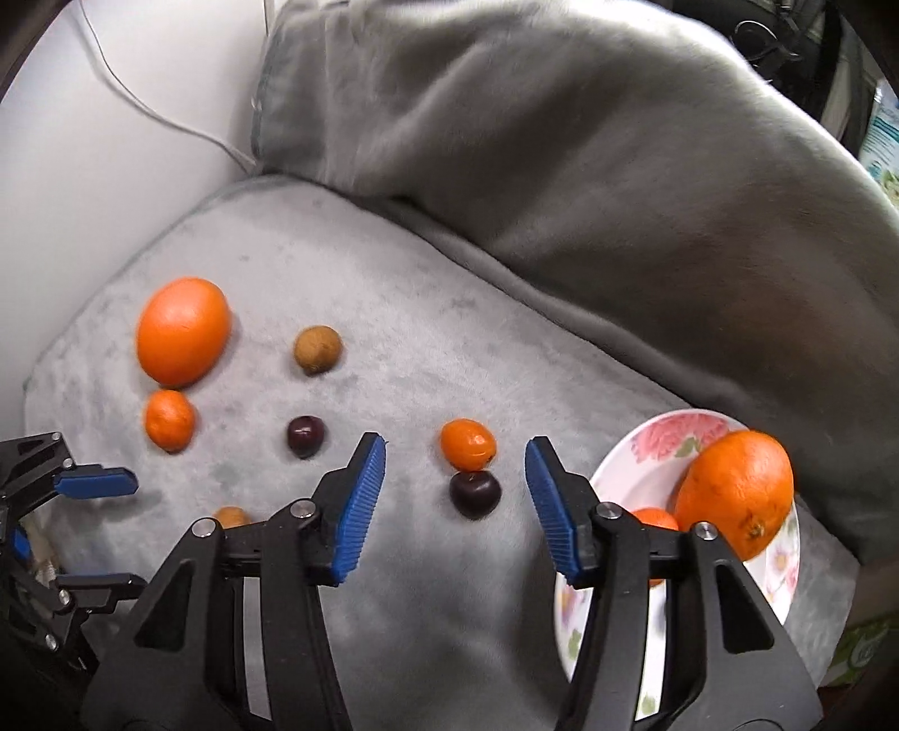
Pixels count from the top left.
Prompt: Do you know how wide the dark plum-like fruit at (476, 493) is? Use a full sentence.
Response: The dark plum-like fruit at (476, 493) is approximately 2.3 cm in width.

